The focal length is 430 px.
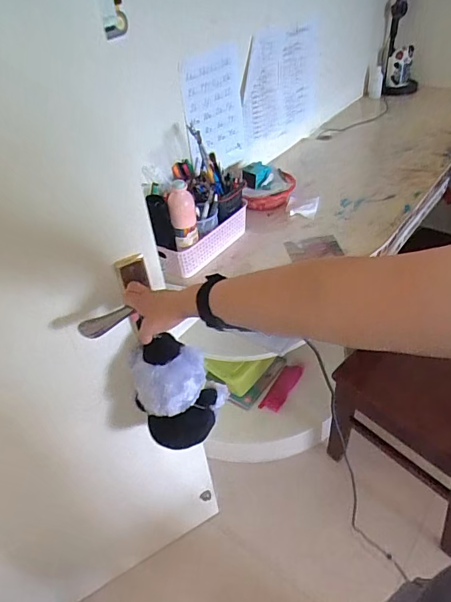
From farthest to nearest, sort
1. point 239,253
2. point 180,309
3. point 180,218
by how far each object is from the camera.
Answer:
point 239,253, point 180,218, point 180,309

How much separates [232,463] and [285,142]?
3.580 ft

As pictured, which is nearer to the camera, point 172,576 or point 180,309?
point 180,309

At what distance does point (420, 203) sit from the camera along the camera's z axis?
3.961 ft

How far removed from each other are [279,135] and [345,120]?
0.320 meters

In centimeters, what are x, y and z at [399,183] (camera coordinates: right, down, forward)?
(49.8, -33.4, 122.8)

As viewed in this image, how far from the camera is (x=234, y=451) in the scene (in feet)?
4.661

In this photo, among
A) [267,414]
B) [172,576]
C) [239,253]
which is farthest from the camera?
[267,414]

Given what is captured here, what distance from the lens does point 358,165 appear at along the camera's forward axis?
4.719 ft

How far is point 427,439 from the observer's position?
107.0 cm

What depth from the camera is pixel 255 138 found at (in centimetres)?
128.8

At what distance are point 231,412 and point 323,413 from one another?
1.008ft

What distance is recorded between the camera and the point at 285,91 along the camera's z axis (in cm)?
141.0

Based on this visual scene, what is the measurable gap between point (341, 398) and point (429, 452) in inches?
10.39

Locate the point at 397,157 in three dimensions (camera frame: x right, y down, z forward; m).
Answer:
(0.537, -0.448, 1.339)

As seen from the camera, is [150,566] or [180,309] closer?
[180,309]

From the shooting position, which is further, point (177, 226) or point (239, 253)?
point (239, 253)

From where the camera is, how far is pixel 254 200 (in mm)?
1114

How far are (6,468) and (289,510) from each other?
884mm

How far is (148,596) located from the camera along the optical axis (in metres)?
1.158

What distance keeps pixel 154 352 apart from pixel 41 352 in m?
0.187

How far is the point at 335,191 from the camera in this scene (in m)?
1.320

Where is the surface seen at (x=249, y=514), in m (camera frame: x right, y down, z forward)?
(0.074, 0.666, 1.344)
